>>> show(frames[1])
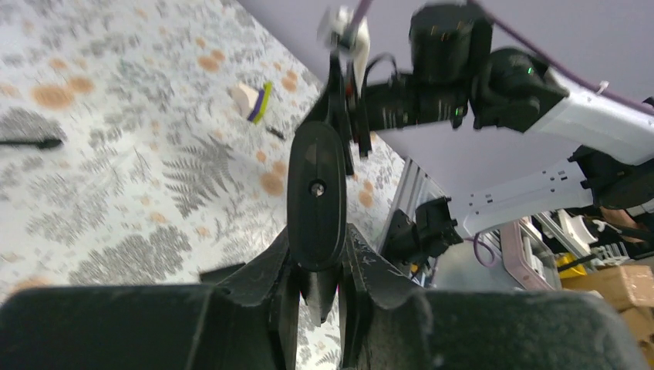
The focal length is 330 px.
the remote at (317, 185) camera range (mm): 84
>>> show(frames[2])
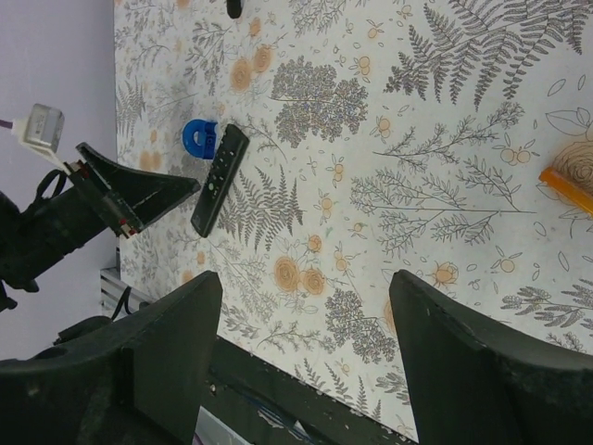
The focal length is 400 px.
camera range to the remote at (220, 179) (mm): 503
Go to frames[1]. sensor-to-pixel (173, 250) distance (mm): 415
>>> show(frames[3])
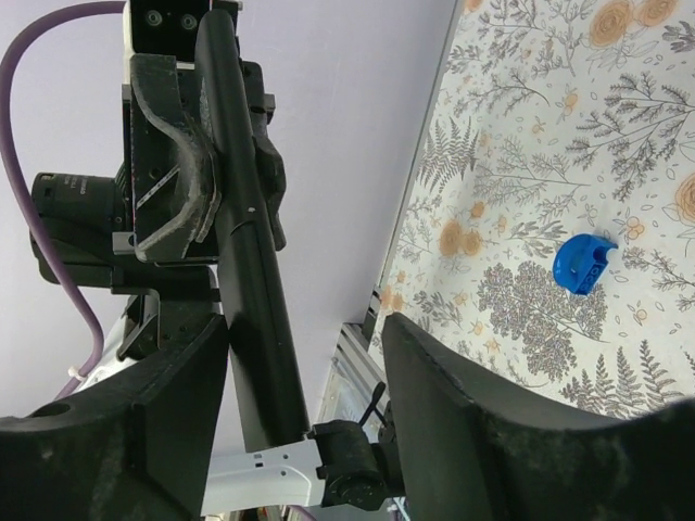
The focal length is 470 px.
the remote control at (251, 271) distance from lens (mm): 134
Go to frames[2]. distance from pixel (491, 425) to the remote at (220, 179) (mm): 463
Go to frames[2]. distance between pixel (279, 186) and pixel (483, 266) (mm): 228
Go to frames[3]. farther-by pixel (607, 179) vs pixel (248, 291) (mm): 274
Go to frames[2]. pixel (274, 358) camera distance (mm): 467
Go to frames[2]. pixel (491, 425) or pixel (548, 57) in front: pixel (491, 425)
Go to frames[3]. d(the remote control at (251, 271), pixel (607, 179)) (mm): 372
